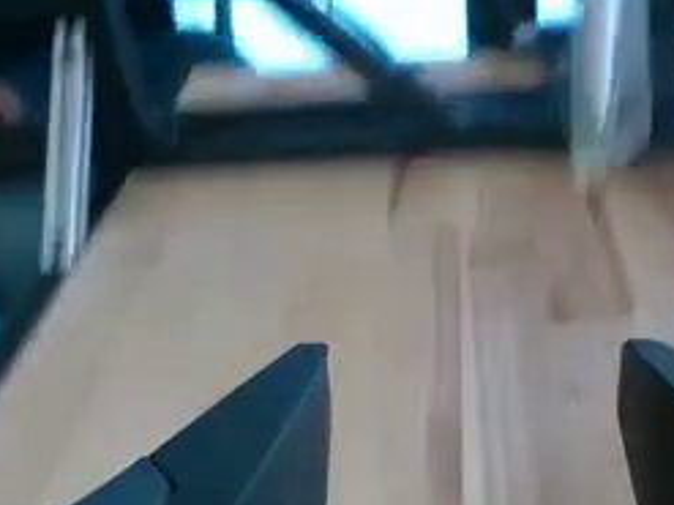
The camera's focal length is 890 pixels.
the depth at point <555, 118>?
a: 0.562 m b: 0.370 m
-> a
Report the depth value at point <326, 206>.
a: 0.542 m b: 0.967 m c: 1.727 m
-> a
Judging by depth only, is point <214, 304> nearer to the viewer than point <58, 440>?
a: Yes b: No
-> b
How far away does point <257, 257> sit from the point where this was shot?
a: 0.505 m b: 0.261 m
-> a
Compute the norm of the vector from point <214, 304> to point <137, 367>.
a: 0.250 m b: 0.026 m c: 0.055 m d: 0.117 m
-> c
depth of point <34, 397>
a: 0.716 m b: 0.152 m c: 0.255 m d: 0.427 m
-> d
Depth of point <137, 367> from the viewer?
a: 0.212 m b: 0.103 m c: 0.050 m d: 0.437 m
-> d
